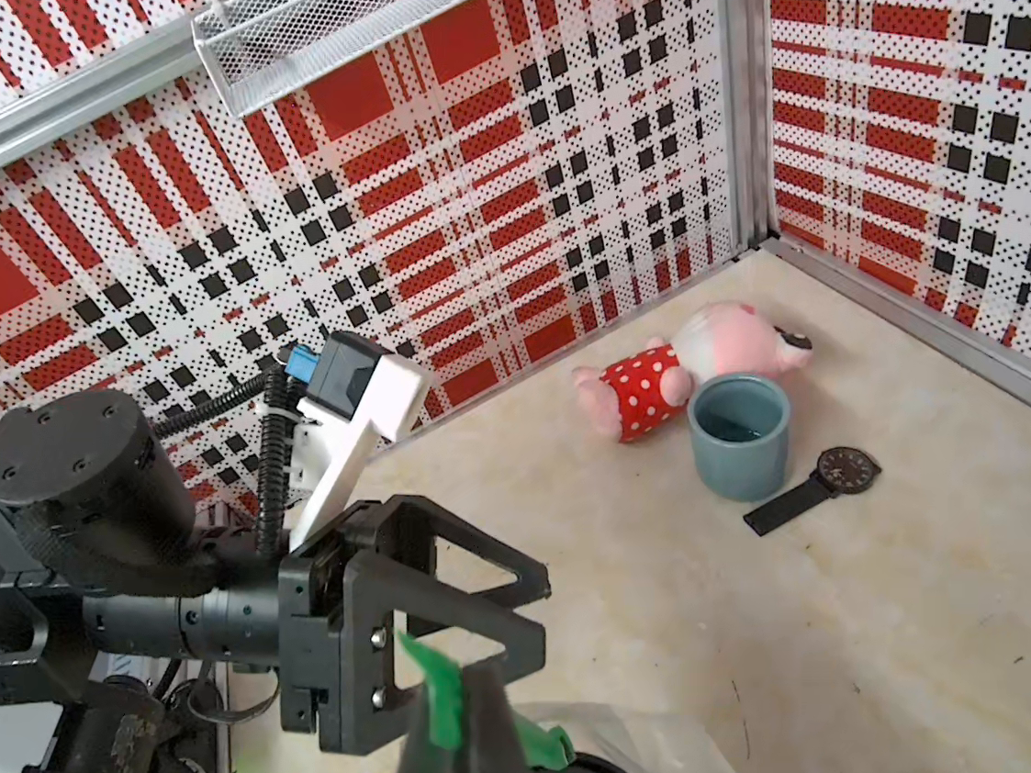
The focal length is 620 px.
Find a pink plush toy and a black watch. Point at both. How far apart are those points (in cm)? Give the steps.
Pink plush toy: at (629, 397), depth ≈ 56.0 cm
Black watch: at (844, 474), depth ≈ 50.3 cm
Difference across the image ≈ 16.8 cm
Depth difference = 56.0 − 50.3 = 5.7 cm
Total distance = √(difference across the image² + depth difference²) = √(16.8² + 5.7²) = 17.7 cm
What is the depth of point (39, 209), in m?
0.531
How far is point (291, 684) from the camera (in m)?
0.239
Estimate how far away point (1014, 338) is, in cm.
55.8
